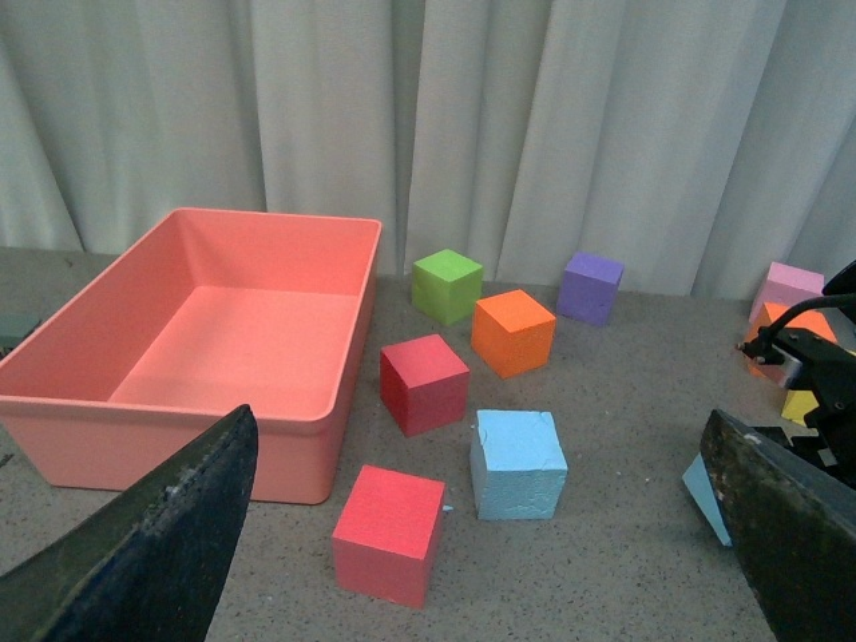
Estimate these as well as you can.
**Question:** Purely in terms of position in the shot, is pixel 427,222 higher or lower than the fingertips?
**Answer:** Higher.

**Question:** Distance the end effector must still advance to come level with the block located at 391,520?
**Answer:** Around 6.1 in.

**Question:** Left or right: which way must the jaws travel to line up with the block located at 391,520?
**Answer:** Left.

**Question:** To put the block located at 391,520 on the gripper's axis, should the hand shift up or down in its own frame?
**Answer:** Down.

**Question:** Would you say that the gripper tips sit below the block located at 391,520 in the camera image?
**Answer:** No.

